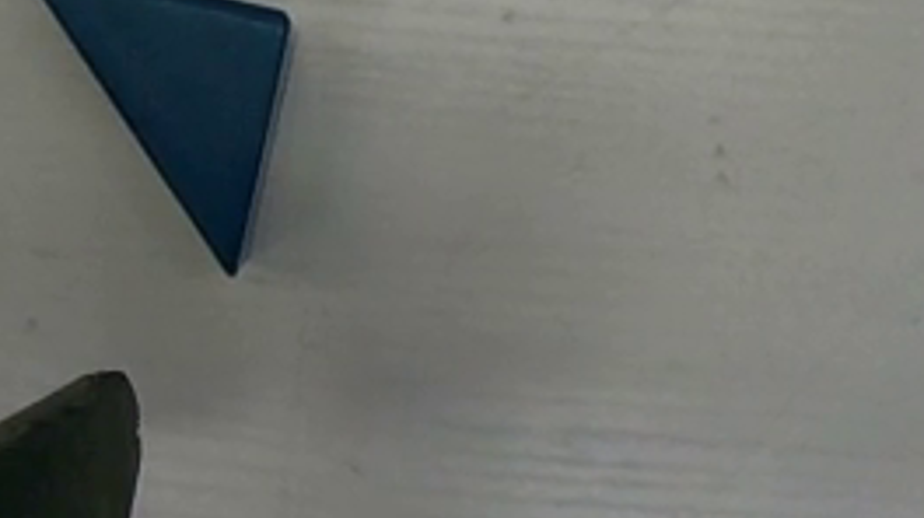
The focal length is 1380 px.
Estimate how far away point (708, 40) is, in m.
0.239
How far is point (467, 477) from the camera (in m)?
0.238
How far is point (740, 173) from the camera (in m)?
0.241
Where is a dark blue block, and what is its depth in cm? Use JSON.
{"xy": [187, 64], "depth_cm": 19.9}
